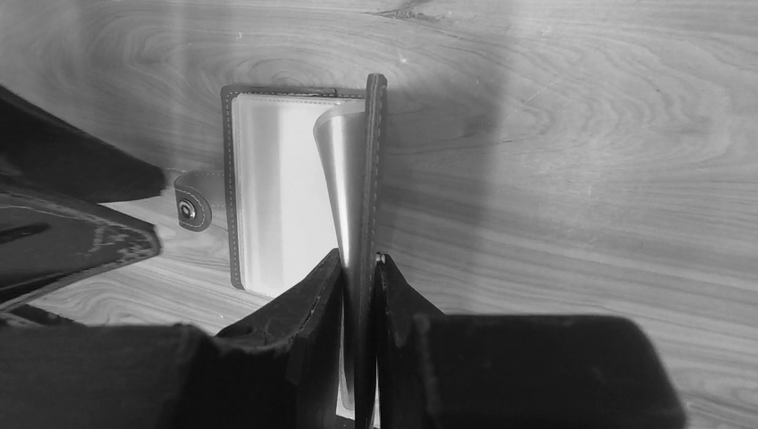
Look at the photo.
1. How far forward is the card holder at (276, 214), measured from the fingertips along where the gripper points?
30 mm
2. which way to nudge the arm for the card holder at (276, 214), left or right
left
